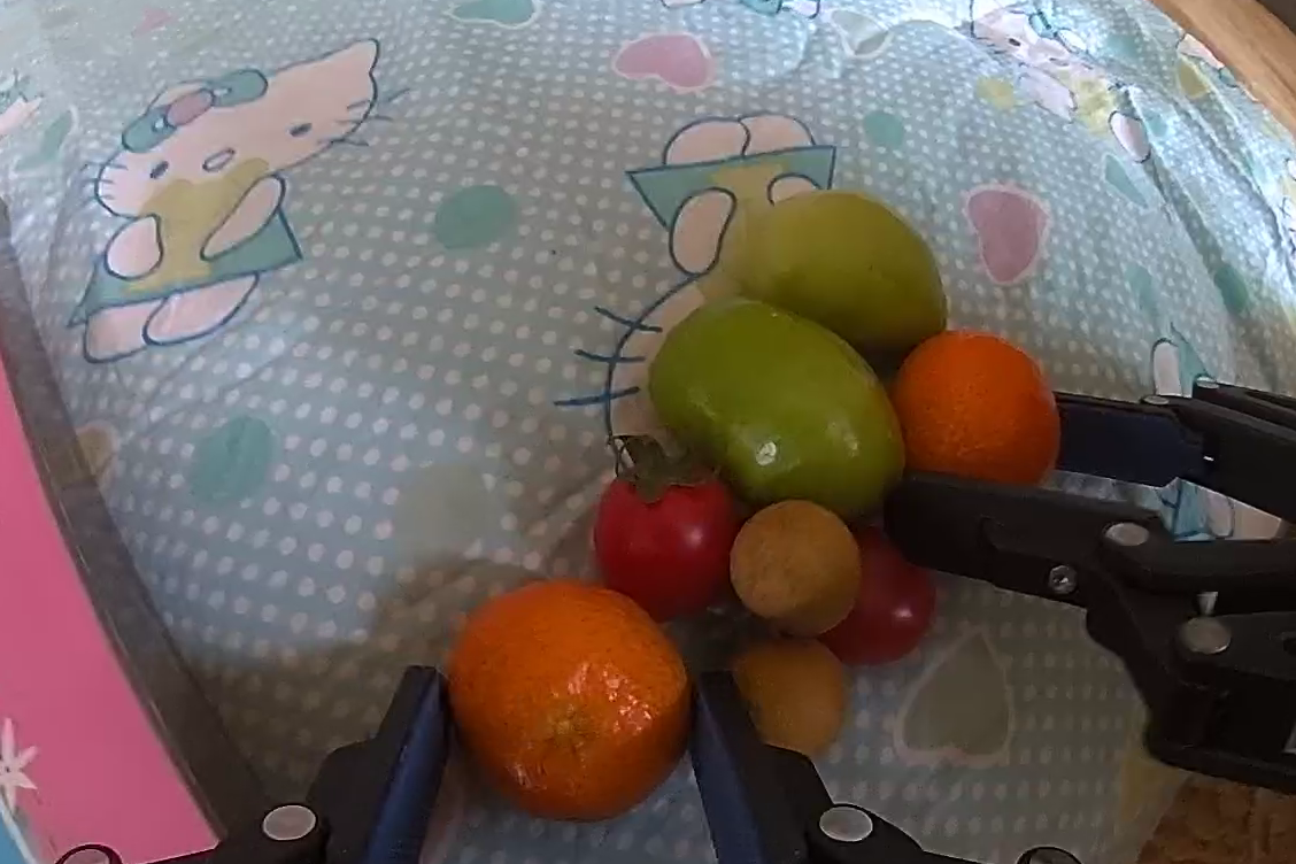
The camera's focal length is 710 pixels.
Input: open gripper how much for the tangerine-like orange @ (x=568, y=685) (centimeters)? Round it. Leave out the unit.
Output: 4
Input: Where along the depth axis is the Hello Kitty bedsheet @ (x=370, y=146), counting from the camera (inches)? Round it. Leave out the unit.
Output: 7
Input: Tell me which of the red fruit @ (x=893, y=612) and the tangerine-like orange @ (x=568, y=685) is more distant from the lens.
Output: red fruit
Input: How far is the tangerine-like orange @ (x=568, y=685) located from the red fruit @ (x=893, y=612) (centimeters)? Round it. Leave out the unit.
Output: 7
